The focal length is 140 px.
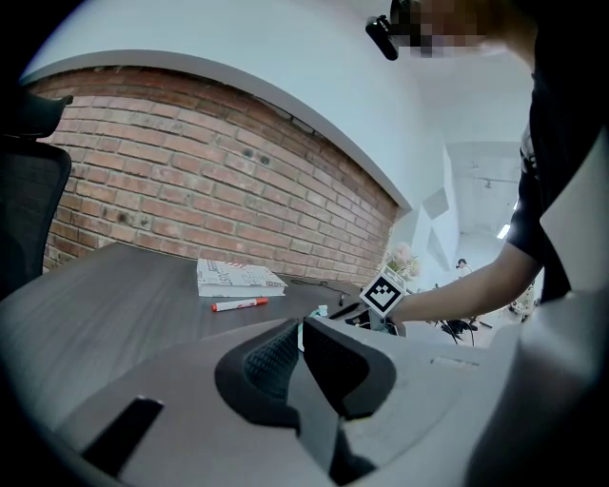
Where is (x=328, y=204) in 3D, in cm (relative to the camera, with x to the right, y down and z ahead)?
(12.8, -21.0, 71.2)

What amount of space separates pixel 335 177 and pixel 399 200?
577 millimetres

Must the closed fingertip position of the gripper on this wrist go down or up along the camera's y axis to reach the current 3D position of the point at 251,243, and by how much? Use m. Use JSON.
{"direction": "up", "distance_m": 0.058}

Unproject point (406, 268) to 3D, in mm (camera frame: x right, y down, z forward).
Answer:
(380, 87, 462)

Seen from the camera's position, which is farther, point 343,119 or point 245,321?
point 343,119

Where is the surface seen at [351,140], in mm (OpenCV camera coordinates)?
(212, -464, 536)

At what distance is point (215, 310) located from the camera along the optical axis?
0.256 meters

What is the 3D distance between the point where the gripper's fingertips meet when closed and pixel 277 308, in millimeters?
290

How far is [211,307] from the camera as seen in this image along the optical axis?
0.262 metres

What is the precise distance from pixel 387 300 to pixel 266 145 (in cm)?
64.7

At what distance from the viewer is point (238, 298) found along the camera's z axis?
0.343 metres

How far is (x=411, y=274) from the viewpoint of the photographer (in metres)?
0.458

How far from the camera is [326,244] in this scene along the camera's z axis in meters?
0.760

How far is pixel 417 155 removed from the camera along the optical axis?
86.1 cm

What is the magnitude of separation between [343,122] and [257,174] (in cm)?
43.0

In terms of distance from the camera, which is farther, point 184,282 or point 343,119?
point 343,119

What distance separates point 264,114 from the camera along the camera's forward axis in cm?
46.0

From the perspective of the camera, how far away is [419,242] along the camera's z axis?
0.993m

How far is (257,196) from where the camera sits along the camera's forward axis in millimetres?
533

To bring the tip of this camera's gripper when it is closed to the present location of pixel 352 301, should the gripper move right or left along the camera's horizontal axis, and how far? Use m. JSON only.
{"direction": "right", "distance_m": 0.203}

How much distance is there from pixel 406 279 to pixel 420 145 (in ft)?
3.969

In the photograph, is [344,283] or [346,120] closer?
[346,120]

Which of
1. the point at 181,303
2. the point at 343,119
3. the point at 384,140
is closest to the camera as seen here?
the point at 181,303

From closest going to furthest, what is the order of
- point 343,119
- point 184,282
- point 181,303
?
point 181,303
point 184,282
point 343,119

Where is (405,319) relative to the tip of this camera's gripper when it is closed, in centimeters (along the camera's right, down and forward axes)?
(18.0, 8.3, 10.6)

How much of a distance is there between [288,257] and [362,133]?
688 millimetres

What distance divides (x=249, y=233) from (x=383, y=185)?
83.8 centimetres
